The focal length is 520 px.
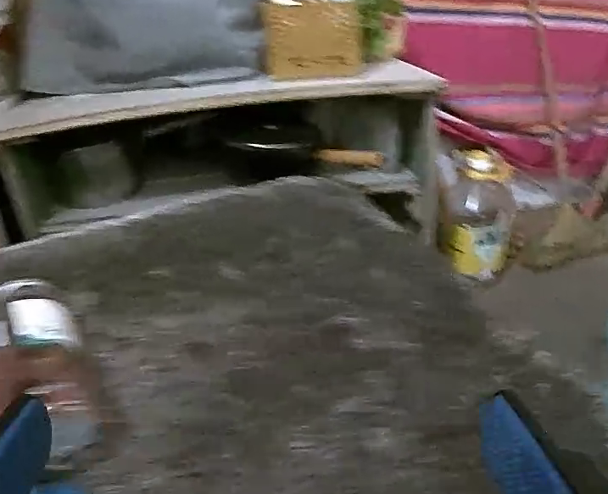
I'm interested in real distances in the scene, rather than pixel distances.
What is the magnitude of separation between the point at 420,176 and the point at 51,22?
752 millimetres

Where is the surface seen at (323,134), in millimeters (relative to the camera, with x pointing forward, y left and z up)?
(1015, -40, 221)

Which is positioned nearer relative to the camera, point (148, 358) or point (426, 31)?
point (148, 358)

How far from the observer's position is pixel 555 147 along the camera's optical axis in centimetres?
138.2

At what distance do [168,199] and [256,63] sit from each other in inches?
11.62

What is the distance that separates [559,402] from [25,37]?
104.7cm

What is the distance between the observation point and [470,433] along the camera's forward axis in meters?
0.27

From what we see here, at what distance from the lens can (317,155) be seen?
2.878 feet

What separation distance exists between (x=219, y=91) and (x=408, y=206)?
40.9cm

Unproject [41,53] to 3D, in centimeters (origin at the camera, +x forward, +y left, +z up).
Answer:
(88.2, 50.5, 38.1)

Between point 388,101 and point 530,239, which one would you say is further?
point 530,239

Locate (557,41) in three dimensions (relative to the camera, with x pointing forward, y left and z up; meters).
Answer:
(1.287, -0.729, 0.578)

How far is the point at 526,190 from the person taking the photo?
1452 millimetres

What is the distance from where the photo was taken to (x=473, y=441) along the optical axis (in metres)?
0.26

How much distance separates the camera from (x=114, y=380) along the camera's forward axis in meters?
0.32

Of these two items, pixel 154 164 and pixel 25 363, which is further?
pixel 154 164

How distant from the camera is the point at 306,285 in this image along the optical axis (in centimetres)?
40.1

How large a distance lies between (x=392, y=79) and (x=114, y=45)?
483mm

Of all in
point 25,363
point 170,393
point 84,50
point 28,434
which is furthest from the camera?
point 84,50

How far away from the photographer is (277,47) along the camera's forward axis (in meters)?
0.81

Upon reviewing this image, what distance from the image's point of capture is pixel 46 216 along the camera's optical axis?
2.883 feet

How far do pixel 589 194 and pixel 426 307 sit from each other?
1389 mm

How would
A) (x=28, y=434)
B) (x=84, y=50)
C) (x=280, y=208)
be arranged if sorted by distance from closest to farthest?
(x=28, y=434)
(x=280, y=208)
(x=84, y=50)
